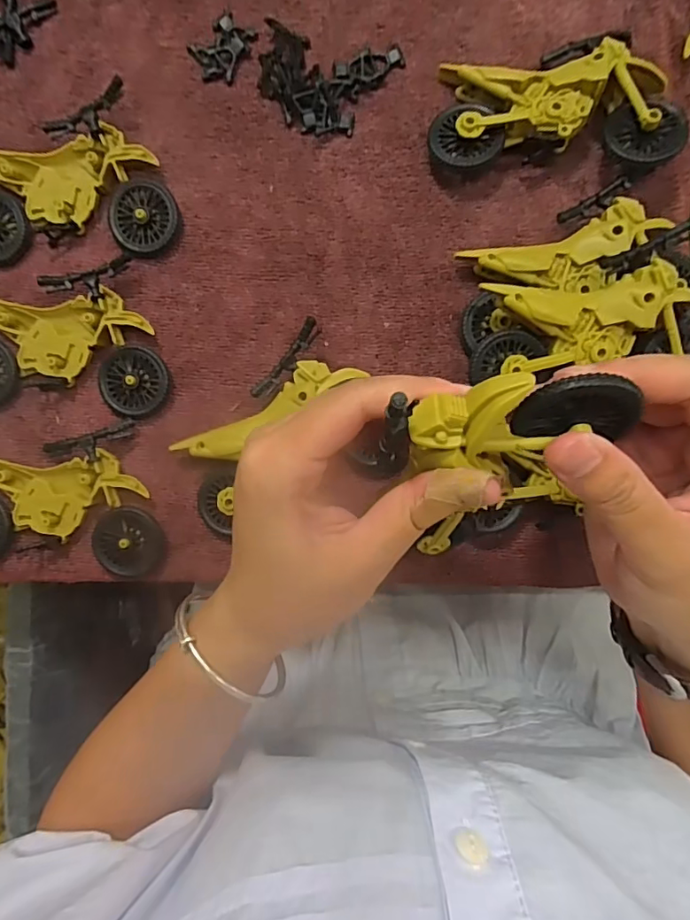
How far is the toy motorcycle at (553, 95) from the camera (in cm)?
25.9
